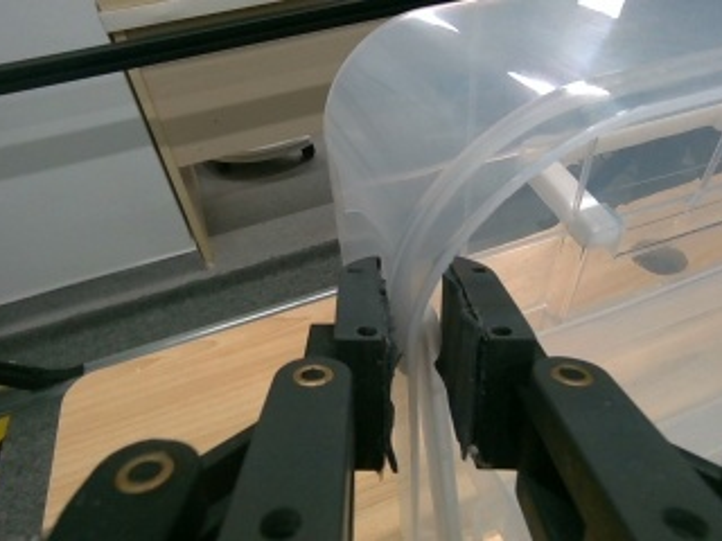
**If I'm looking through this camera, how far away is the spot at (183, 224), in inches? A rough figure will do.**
about 55 inches

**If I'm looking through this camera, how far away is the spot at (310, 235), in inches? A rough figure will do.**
about 62 inches

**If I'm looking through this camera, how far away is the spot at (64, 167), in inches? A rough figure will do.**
about 47 inches

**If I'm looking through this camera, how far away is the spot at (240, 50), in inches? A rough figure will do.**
about 47 inches

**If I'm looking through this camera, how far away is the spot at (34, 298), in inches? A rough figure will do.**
about 53 inches

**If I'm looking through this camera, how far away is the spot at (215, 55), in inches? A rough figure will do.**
about 47 inches

